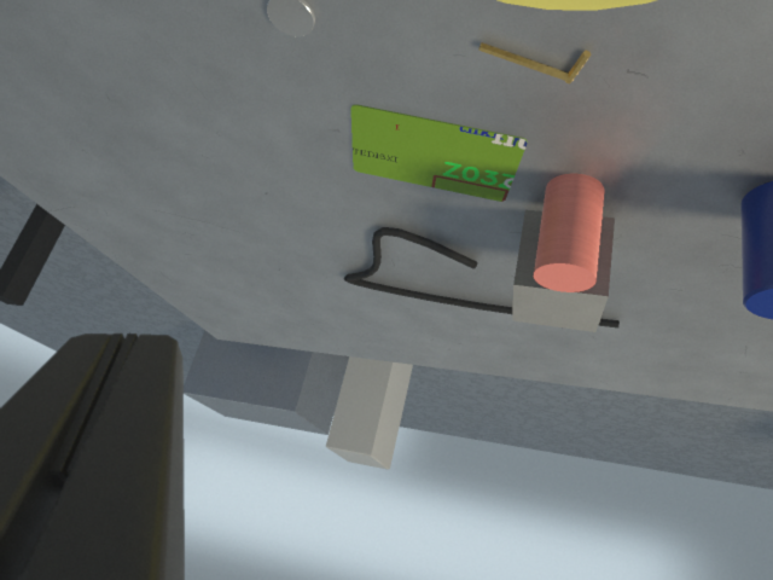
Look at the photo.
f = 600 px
Moving straight along its axis, the tool tip reaches the level of the card after 20.5 centimeters.
Between the spot at pixel (x=709, y=314) and the cube, the end-of-arm tool is nearest to the cube.
Only counting the approach direction, the cylinder at (x=570, y=233) is forward of the fingertip plane by 15.8 centimeters.
I need to move sideways to line up with the cylinder at (x=570, y=233), and the move is 12.8 centimeters right.
Along the tool axis, the hex key sits beyond the tool tip by 17.0 centimeters.
